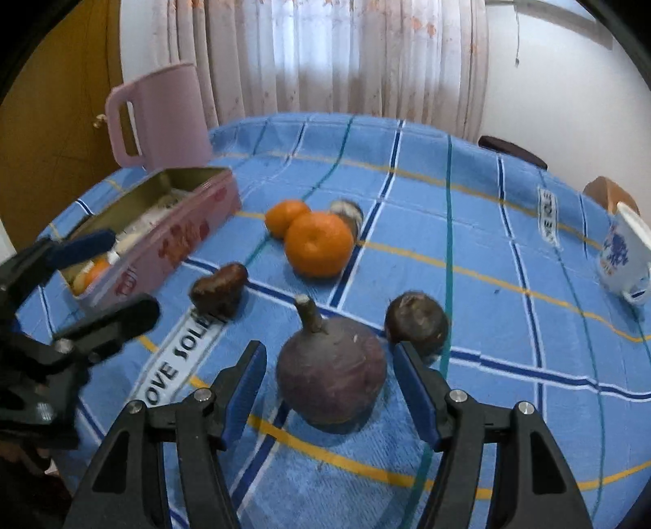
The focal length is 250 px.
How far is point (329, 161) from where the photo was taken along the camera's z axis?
1.080ft

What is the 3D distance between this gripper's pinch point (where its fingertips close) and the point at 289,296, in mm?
55

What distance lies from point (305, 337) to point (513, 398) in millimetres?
131

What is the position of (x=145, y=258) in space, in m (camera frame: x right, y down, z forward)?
(-0.143, -0.017, 0.157)

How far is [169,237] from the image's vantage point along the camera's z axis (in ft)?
0.575

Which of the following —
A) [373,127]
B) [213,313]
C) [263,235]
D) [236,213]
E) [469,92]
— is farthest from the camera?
[469,92]

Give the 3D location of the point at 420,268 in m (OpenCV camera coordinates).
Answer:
(0.072, -0.009, 0.185)

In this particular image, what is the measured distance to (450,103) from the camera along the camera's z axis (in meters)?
1.388

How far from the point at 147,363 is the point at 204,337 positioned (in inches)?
1.88

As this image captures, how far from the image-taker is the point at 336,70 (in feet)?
2.986

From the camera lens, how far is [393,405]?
0.380 feet

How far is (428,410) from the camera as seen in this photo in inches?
2.73

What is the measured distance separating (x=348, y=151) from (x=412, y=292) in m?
0.271

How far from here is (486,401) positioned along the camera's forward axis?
0.110 m

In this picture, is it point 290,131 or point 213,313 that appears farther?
point 290,131

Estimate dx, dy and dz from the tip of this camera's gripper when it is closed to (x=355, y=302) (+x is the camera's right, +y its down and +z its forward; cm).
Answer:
(1.7, -2.2, 3.5)

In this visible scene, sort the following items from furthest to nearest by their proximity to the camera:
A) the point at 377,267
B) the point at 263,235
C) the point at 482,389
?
1. the point at 263,235
2. the point at 377,267
3. the point at 482,389

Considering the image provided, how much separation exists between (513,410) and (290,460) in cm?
9.9

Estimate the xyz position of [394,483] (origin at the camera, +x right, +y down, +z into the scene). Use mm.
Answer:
(32, 97, 86)

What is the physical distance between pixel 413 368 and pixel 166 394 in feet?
0.448

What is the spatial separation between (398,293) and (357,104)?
136.3cm

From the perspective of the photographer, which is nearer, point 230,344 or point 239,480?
point 239,480

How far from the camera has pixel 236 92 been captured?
2.473 ft

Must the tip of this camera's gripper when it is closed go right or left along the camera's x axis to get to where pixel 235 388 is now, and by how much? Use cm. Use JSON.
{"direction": "left", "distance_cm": 3.4}

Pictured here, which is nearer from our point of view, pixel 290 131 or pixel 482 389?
pixel 482 389

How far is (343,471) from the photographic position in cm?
9.3

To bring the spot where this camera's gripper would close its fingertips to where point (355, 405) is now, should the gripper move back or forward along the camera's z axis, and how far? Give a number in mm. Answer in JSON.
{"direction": "back", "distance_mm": 41}
